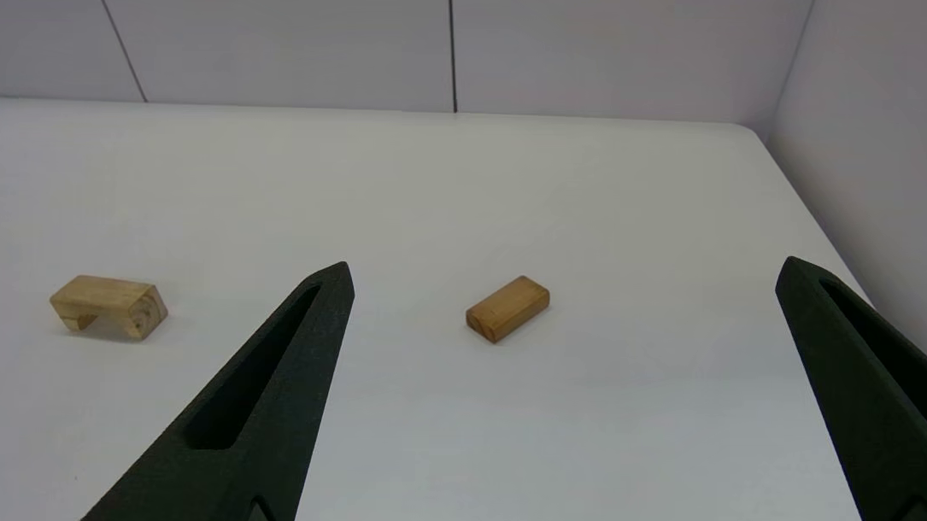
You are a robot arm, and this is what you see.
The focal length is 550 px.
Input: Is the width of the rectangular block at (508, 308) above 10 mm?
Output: yes
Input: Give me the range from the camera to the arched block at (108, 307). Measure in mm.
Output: about 356 mm
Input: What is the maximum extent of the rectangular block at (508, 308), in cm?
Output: about 6.1 cm
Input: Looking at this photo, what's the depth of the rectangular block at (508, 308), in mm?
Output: about 386 mm
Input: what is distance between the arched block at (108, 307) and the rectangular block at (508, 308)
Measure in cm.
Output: about 26.2 cm
